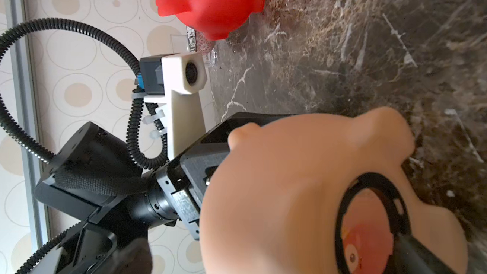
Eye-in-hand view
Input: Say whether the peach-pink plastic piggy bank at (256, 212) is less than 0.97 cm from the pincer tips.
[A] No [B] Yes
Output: A
